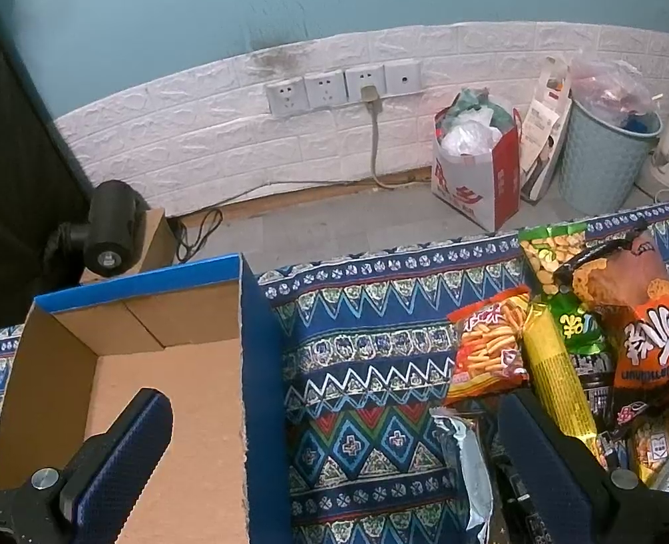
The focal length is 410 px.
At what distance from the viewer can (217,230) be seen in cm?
102.0

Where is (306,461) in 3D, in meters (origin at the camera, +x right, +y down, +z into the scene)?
(-0.022, 0.148, 0.295)

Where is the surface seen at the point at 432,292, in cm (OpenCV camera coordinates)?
(9.3, 1.9, 38.0)

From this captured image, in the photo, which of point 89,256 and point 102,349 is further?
point 89,256

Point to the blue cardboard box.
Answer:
(262, 426)

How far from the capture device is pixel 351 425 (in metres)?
0.300

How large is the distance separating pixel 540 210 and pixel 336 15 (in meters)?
0.656

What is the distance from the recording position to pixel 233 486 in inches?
11.75

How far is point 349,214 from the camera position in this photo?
992mm

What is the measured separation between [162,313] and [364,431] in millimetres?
201

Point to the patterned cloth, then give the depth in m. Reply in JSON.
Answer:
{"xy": [369, 439], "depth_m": 0.293}

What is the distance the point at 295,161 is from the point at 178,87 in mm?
330

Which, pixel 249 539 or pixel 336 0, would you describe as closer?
pixel 249 539

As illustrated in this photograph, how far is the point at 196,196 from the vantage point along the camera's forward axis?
989 millimetres

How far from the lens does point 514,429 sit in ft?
0.314

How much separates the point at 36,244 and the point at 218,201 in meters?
0.478

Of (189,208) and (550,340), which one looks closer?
(550,340)

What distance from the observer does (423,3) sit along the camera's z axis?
680 mm

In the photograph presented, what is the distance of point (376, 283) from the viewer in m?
0.386
